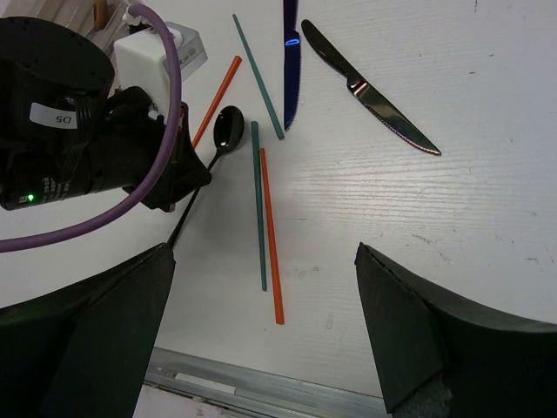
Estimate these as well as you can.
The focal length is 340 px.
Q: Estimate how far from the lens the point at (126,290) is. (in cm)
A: 10.3
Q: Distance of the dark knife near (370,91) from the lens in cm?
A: 33.7
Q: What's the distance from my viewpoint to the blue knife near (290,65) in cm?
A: 37.9
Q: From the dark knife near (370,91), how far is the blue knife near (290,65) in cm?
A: 9.9
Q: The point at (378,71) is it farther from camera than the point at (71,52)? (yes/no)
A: yes
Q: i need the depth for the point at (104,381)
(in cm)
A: 9.1
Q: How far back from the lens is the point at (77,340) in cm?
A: 7.9
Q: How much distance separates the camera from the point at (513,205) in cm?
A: 27.9
